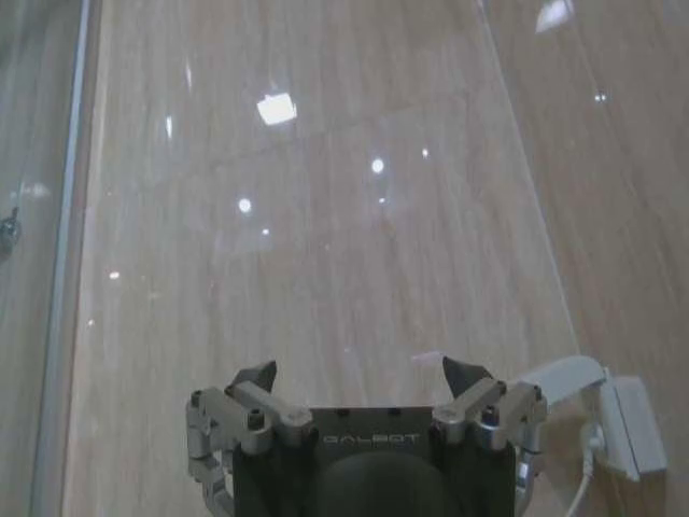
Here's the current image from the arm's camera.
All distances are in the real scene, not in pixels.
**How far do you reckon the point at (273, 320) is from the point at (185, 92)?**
The distance is about 530 millimetres.

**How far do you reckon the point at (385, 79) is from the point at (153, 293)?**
The distance is about 654 millimetres.

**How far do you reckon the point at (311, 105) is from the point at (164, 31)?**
The distance is about 481 millimetres.

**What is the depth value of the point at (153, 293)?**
Estimated at 790 millimetres.

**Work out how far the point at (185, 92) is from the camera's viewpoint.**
Roughly 894 millimetres.

